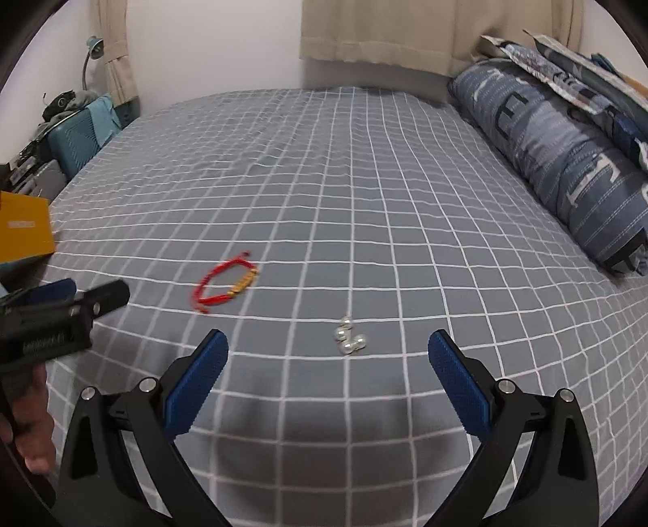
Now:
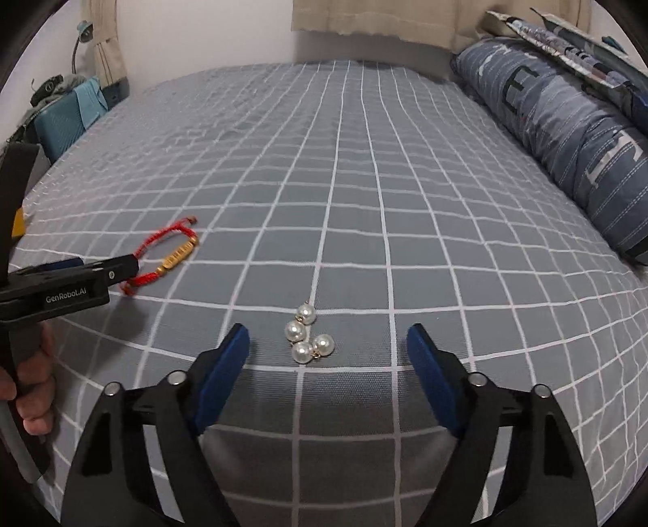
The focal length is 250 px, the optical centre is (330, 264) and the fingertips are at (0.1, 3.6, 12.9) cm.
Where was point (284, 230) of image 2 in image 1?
[323, 263]
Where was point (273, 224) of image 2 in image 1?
[314, 258]
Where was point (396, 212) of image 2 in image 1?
[402, 245]
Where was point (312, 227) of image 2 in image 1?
[343, 260]
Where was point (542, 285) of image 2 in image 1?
[513, 297]
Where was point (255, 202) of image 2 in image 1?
[296, 239]
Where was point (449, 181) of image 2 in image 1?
[444, 214]
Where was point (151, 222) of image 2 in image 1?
[206, 253]
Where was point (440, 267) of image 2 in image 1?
[434, 288]
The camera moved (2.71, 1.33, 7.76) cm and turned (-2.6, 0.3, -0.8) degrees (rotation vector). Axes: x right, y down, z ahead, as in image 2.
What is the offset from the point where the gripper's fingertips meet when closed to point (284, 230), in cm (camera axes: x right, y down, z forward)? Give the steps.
In image 1: (323, 263)
Lens distortion: small
With the camera's turn undone = (323, 263) rotated by (2.6, -0.3, 0.8) degrees = (322, 252)
Shift in x = 322 - 284 = 38 px
Pixels from centre = 322 - 330 = -8 px
Depth = (focal length × move right - pixels from centre × move ahead) / shift = (250 × 2.71 - (-8) × 7.76) / 38 = (677.5 - (-62.08)) / 38 = 739.58 / 38 = 19.5 cm
Right of the camera = (x - centre x) × depth / focal length = (284 - 330) × 19.5 / 250 = -3.6 cm
Down from the camera = (y - centre y) × depth / focal length = (230 - 264) × 19.5 / 250 = -2.7 cm
From the fingertips = (right, down, depth) - fingertips = (-3.6, -2.7, 19.5) - (0.1, 3.6, 12.9) = (-3.7, -6.3, 6.6) cm
Would the fingertips close on that exact spot? no
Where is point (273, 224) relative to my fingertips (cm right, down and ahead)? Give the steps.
In image 1: (314, 258)
Lens distortion: small
With the camera's turn undone = (314, 258) rotated by (2.6, -0.3, 0.8) degrees = (313, 246)
Shift in x = 313 - 273 = 40 px
Pixels from centre = 313 - 330 = -17 px
Depth = (focal length × move right - pixels from centre × move ahead) / shift = (250 × 2.71 - (-17) × 7.76) / 40 = (677.5 - (-131.92)) / 40 = 809.42 / 40 = 20.2 cm
Right of the camera = (x - centre x) × depth / focal length = (273 - 330) × 20.2 / 250 = -4.6 cm
Down from the camera = (y - centre y) × depth / focal length = (224 - 264) × 20.2 / 250 = -3.2 cm
From the fingertips = (right, down, depth) - fingertips = (-4.6, -3.2, 20.2) - (0.1, 3.6, 12.9) = (-4.7, -6.8, 7.3) cm
Would the fingertips close on that exact spot? no
